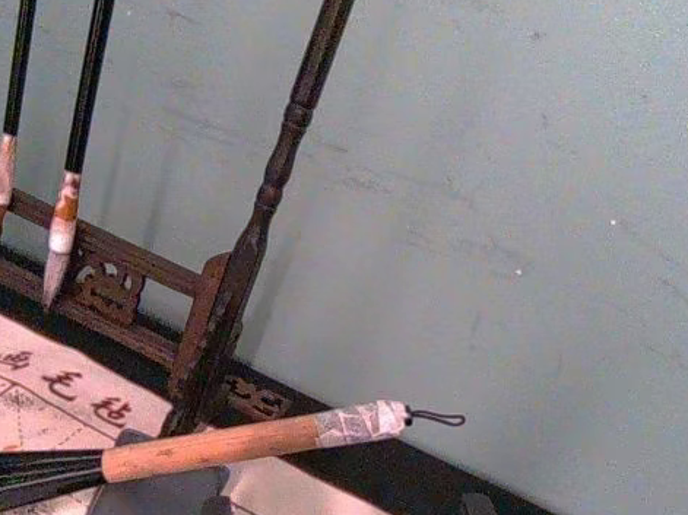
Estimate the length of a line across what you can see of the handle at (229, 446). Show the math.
Actual size ≈ 11.5 cm
Endpoints: (102, 469), (408, 415)
Apparent size = √((408 - 102)² + (469 - 415)²) = 311 px
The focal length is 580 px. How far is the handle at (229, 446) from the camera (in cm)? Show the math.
Distance from the camera = focal length · actual size / apparent size = 580 · 11.5 / 311 = 21.4 cm
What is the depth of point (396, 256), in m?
0.403
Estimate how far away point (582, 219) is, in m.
0.361
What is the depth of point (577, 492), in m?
0.429
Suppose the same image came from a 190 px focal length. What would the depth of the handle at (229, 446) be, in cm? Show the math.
Distance from the camera = focal length · actual size / apparent size = 190 · 11.5 / 311 = 7.0 cm
